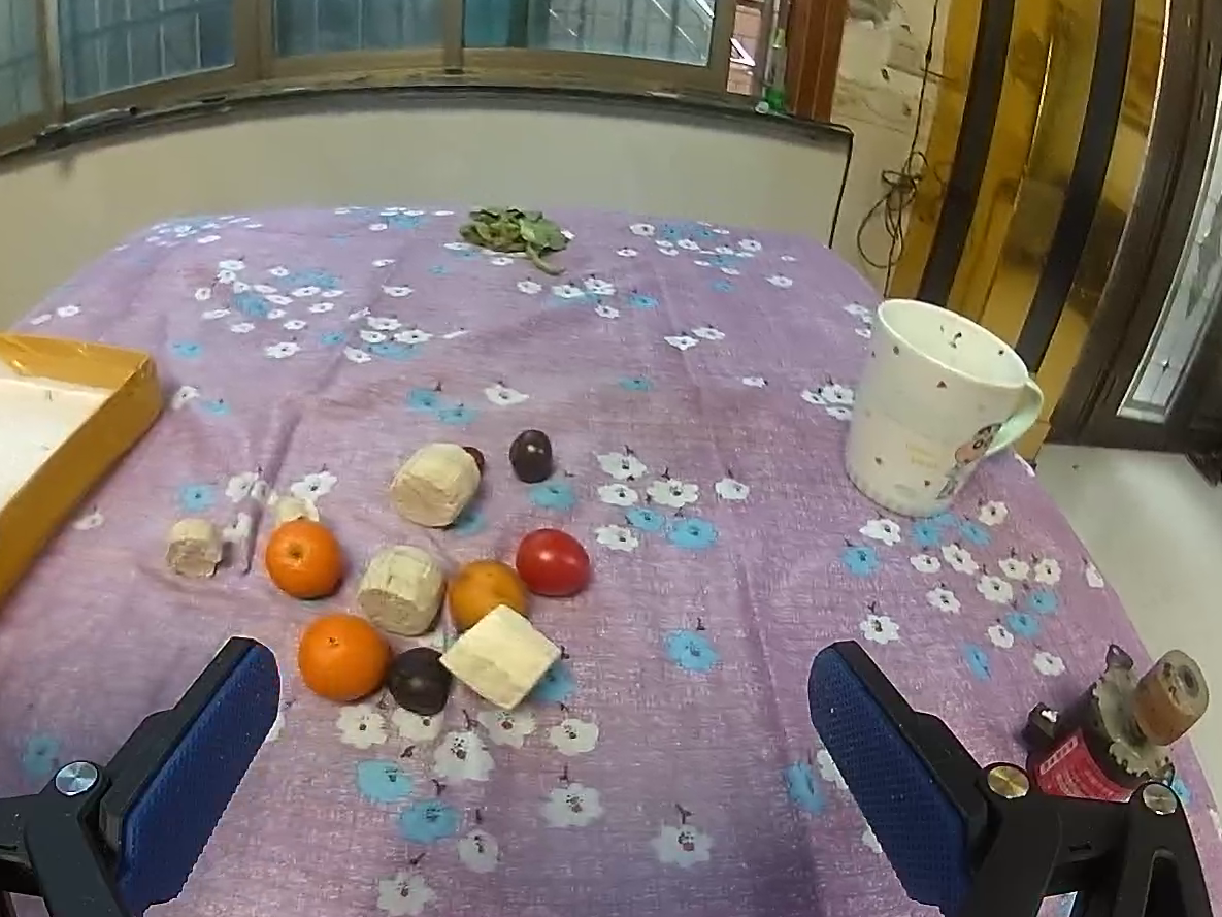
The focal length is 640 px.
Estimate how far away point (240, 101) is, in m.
1.130
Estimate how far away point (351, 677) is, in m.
0.219
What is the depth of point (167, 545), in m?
0.285
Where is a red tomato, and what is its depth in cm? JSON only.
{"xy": [553, 564], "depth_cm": 27.1}
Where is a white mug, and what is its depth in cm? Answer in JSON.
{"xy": [943, 397], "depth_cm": 28.0}
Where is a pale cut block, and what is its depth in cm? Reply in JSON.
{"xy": [501, 657], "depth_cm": 22.1}
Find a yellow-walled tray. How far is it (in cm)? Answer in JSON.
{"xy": [31, 503], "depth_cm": 25.8}
